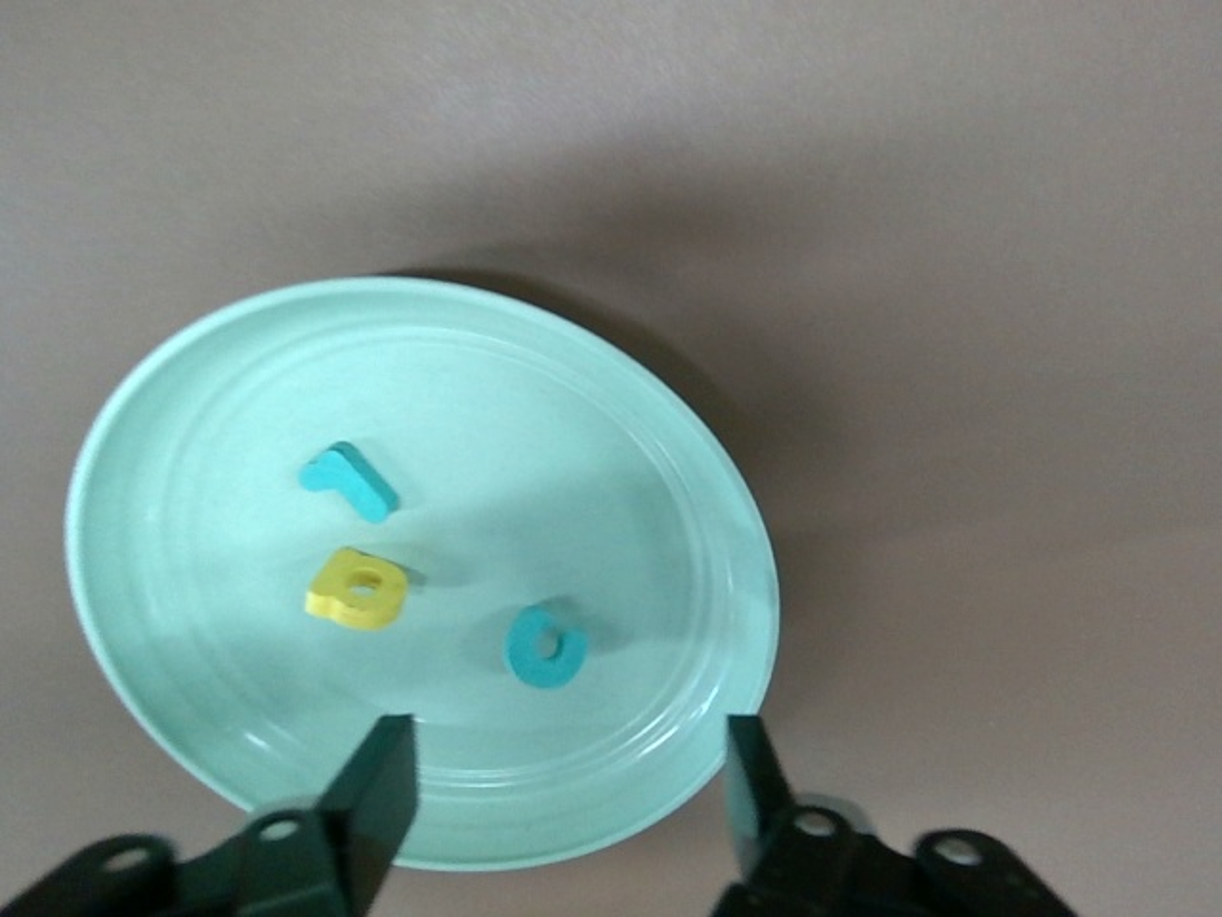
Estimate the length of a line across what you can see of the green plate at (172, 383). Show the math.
Physical size ≈ 19.3 cm
Edge pixels: (82, 445), (763, 695)
Size in the image = √((763 − 82)² + (695 − 445)²) = 725 px
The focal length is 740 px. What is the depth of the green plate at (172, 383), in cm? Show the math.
Distance = focal length × physical size / size in the image = 740 × 19.3 / 725 = 19.7 cm
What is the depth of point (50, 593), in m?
0.235
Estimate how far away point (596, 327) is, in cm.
19.6
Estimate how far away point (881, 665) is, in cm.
23.9
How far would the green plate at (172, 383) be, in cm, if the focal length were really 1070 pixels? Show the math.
Distance = focal length × physical size / size in the image = 1070 × 19.3 / 725 = 28.5 cm
